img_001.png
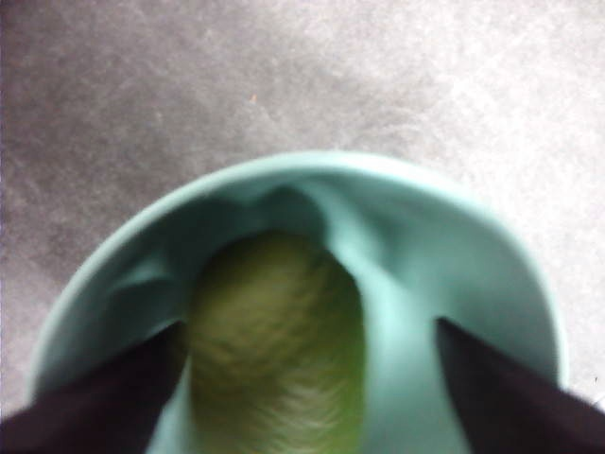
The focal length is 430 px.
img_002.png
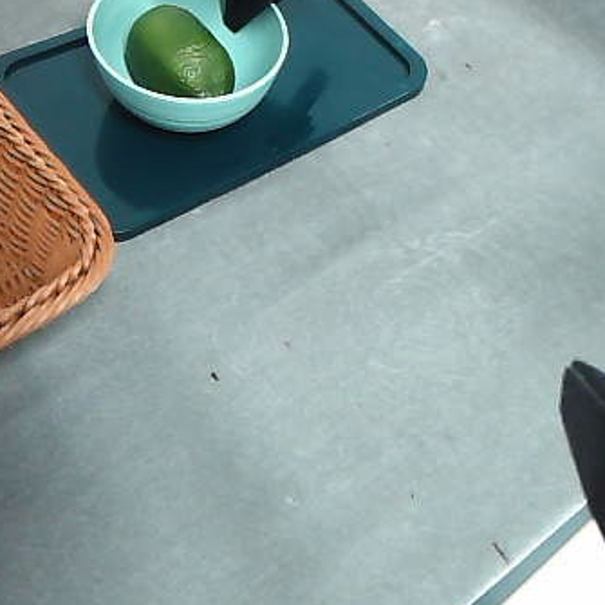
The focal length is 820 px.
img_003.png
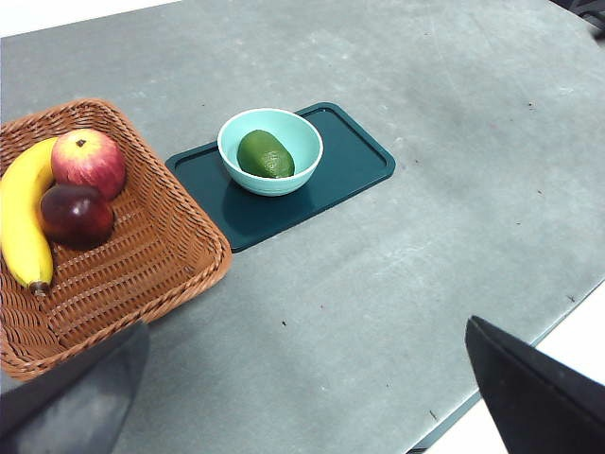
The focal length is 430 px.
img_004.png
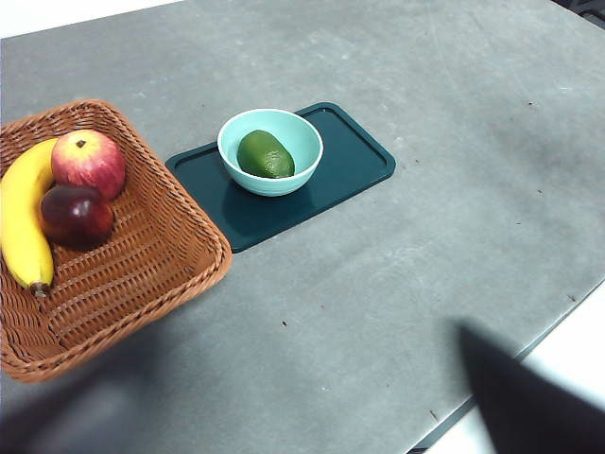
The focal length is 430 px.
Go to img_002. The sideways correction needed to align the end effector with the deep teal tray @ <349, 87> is 5.8 centimeters to the right.
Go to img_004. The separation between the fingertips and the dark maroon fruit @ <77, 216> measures 35.4 centimeters.
